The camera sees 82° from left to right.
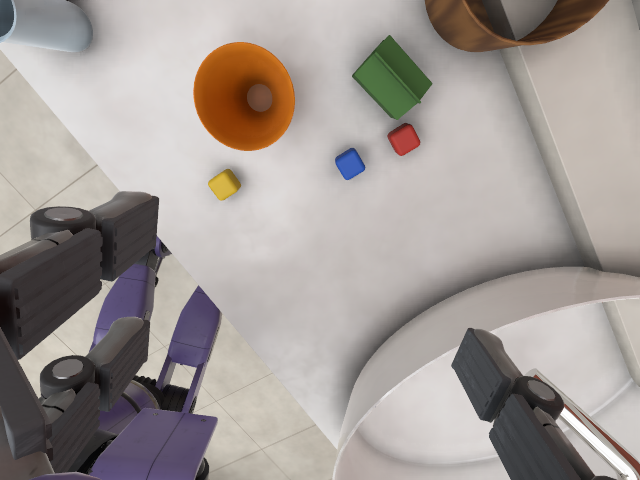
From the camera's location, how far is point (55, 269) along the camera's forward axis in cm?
8.2

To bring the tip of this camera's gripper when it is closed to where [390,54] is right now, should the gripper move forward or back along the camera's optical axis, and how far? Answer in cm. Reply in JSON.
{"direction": "forward", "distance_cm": 28.0}

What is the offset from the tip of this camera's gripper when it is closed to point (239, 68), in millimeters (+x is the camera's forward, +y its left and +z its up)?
(284, 92, 235)

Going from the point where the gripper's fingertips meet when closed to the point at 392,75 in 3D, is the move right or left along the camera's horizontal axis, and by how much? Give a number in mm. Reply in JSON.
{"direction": "right", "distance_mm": 89}

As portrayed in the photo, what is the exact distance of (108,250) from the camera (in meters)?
0.108

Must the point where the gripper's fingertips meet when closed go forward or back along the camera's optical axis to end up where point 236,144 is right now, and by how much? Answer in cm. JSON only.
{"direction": "forward", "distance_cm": 27.7}

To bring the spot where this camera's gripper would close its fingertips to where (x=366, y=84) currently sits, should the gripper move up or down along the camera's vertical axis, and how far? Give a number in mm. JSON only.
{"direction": "up", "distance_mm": 223}

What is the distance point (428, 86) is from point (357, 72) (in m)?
0.089

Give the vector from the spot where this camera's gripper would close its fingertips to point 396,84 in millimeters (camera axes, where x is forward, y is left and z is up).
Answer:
(286, -95, 217)

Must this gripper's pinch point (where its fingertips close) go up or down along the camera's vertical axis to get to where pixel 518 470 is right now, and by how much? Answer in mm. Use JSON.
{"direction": "down", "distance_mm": 37}

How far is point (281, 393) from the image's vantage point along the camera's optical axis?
6.056 feet

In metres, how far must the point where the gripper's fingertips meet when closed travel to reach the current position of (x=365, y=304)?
0.488

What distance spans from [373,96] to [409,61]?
0.058 m

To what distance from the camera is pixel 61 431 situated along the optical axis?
0.102 m

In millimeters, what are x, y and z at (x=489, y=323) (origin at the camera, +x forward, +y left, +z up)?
(480, -222, -110)

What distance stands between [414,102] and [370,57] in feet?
0.244

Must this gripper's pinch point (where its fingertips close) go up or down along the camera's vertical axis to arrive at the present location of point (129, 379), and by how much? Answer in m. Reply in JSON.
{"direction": "down", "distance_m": 0.023}

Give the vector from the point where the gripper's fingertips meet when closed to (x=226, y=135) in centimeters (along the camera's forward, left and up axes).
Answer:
(28.2, 10.7, 15.5)

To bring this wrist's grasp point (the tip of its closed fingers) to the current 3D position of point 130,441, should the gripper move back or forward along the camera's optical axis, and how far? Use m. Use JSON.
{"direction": "forward", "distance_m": 0.284}

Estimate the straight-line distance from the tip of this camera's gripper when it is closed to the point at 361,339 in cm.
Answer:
52.9
